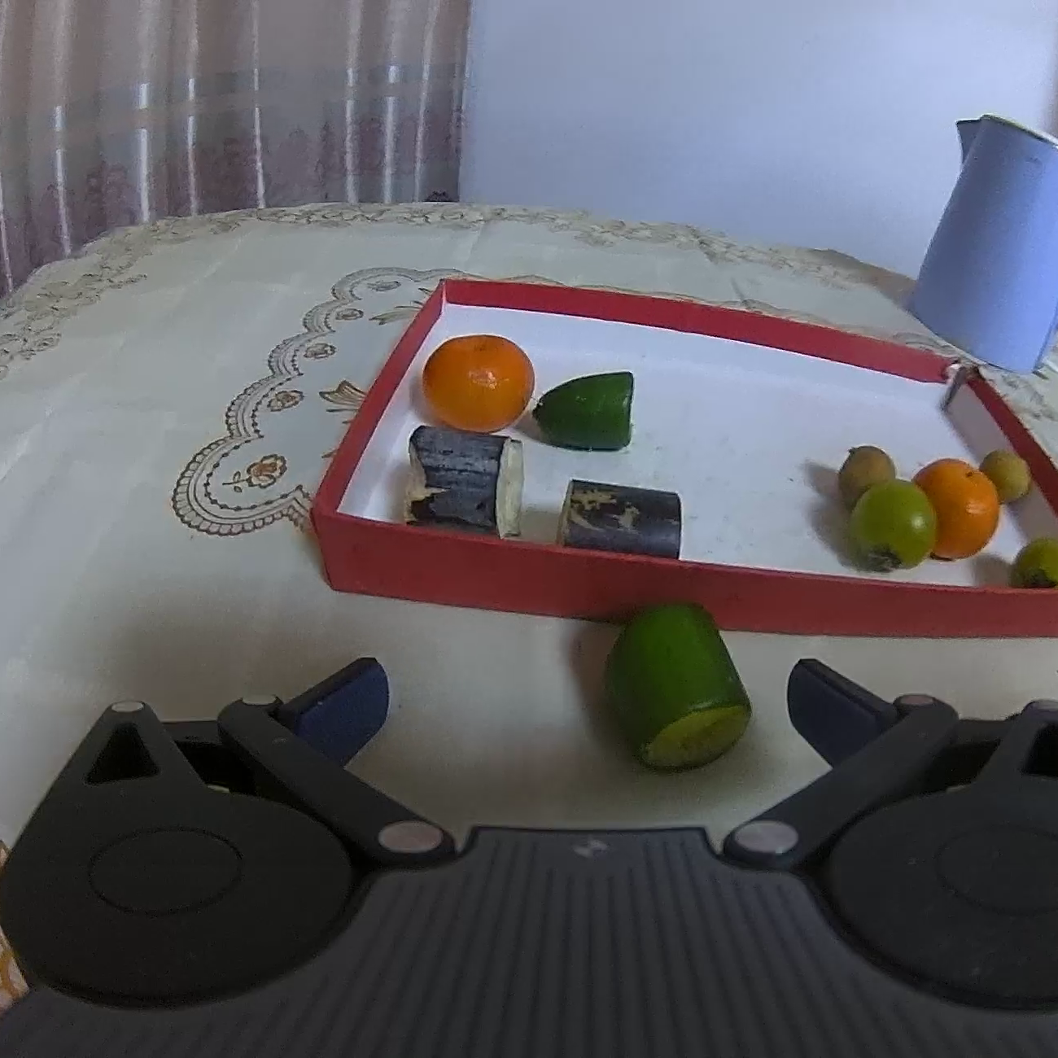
the tangerine @ x=477, y=380 vs the blue kettle @ x=997, y=277, which is further away
A) the blue kettle
B) the tangerine
A
Give the depth of the cut green fruit @ x=586, y=413 relative to the camera.
A) 229mm
B) 465mm
A
Is the cut green fruit @ x=586, y=413 more than 90mm in width?
A) No
B) Yes
A
Camera distance of the tray @ x=749, y=405?
A) 154mm
B) 82mm
C) 292mm
C
